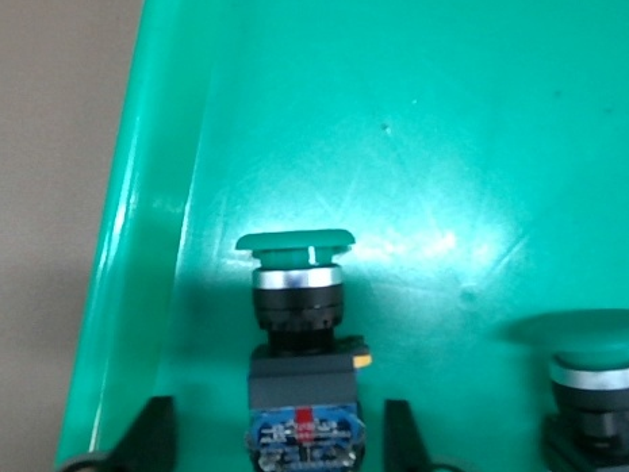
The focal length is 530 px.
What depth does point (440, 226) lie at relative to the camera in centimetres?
19.1

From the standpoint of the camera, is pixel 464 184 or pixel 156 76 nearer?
pixel 156 76

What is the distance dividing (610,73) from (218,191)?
15.3 centimetres

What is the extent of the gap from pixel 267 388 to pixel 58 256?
0.10 metres

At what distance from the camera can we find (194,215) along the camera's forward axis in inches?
7.54

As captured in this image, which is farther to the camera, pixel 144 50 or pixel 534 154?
pixel 534 154

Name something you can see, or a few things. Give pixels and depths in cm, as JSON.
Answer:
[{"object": "green button", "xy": [299, 355], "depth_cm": 15.7}, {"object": "green tray", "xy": [422, 71], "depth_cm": 19.5}]

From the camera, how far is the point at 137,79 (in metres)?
0.17

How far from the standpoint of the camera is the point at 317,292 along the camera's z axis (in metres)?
0.16

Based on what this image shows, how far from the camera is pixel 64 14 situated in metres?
0.20

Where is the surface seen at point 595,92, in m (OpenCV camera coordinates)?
(0.105, -0.054, 0.194)

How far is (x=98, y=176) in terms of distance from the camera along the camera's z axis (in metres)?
0.19

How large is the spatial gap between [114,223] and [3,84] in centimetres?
8.3

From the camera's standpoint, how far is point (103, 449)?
6.68 inches

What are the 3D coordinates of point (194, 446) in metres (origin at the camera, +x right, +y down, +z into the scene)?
(-0.043, 0.075, 0.186)

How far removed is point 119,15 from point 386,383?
0.17 meters

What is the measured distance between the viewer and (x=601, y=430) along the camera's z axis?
15.4 centimetres
